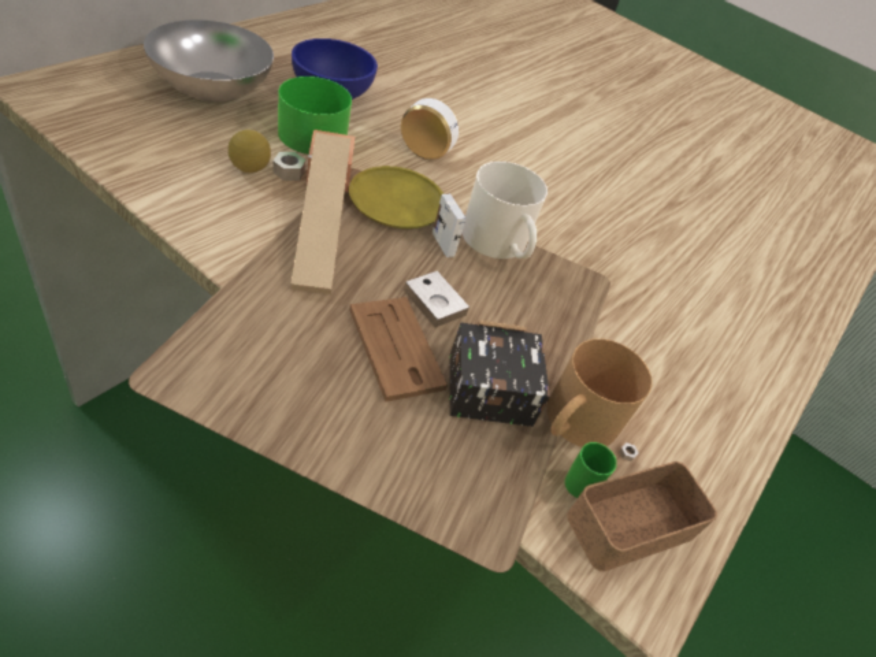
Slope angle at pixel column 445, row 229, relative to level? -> approx. 90 degrees
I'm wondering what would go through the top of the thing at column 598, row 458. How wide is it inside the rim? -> approx. 3.4 cm
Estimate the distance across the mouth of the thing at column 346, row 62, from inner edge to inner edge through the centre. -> approx. 12.6 cm
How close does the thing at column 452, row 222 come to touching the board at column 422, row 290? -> approx. 4.8 cm
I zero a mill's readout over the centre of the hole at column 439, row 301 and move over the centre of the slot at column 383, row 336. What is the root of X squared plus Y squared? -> approx. 8.9 cm
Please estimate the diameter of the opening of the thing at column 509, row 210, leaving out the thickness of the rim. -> approx. 9.2 cm
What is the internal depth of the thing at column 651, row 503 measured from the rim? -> approx. 4.4 cm
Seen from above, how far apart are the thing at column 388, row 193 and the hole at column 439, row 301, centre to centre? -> approx. 20.8 cm
